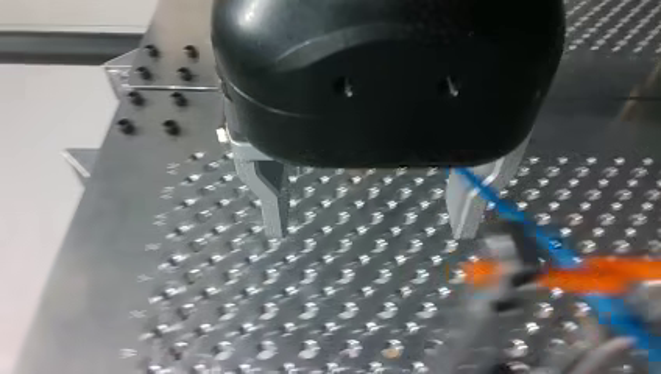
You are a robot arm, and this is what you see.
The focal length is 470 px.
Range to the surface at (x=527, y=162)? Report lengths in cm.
Close to 31.5 cm.
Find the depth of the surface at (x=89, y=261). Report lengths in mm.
It's about 251 mm away.
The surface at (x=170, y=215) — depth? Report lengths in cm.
It's 27.3 cm away.
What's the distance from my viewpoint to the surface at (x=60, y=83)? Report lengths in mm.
It's roughly 434 mm from the lens.
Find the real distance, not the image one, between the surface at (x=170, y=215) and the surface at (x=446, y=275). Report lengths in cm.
Around 15.9 cm, point to point.
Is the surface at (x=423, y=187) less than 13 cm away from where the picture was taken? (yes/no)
No
